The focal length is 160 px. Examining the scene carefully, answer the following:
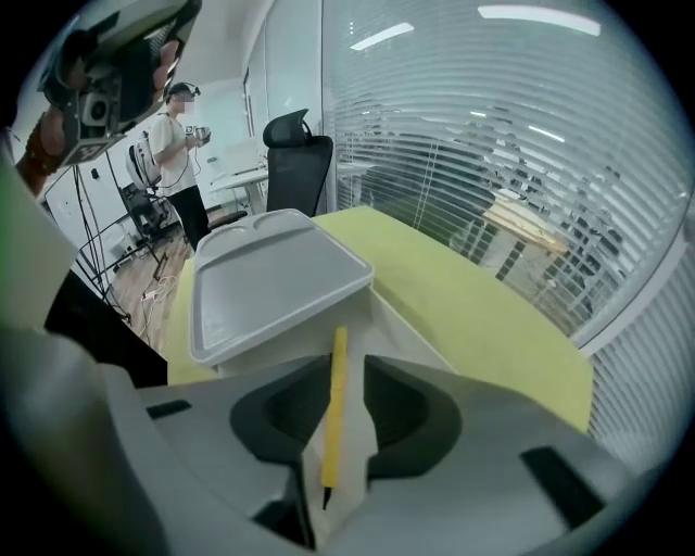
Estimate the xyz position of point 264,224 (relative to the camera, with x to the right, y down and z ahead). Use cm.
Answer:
(-14.1, -8.7, 25.3)

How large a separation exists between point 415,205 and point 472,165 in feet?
0.63

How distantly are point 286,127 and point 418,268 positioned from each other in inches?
32.88

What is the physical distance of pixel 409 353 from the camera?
153 millimetres

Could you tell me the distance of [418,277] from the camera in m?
0.28

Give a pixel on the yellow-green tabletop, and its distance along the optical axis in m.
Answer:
(478, 316), 0.218 m

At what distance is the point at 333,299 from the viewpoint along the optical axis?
143 mm

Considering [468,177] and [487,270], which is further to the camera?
[487,270]

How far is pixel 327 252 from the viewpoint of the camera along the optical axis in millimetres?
197

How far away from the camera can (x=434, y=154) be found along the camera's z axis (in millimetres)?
323

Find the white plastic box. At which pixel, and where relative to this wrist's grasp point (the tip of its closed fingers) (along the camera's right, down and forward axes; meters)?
[408,332], offset (0.064, 0.001, 0.036)

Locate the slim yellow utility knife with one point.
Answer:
(332, 434)

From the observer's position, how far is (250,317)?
128 mm

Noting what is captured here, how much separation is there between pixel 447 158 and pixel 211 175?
3.78 meters

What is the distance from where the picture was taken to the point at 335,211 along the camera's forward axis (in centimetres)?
81.9

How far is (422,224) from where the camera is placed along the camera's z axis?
0.44 meters

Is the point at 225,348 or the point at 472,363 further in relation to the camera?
the point at 472,363

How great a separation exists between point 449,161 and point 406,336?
0.41 meters

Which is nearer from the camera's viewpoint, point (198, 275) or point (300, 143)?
point (198, 275)

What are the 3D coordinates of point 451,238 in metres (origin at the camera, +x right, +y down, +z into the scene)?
(0.269, -0.097, 0.380)
